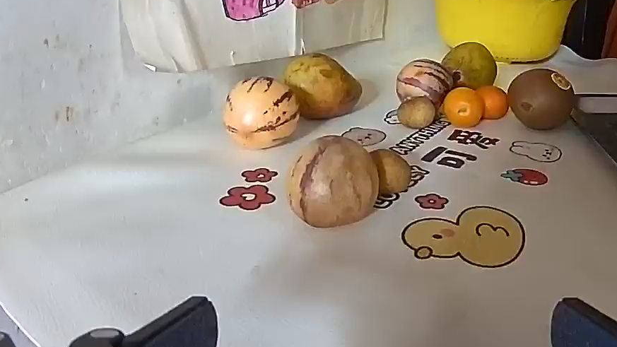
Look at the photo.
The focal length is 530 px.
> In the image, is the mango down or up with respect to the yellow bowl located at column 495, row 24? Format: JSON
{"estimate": "down"}
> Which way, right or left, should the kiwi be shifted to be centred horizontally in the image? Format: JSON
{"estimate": "left"}
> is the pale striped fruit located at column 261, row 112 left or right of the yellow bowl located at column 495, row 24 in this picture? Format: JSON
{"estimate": "left"}
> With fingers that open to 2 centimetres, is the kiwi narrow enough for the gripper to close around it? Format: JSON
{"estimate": false}
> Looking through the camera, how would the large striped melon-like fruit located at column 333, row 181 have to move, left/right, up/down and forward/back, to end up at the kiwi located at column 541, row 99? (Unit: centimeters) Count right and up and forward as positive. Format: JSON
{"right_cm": 15.1, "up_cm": 6.4, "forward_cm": 15.0}
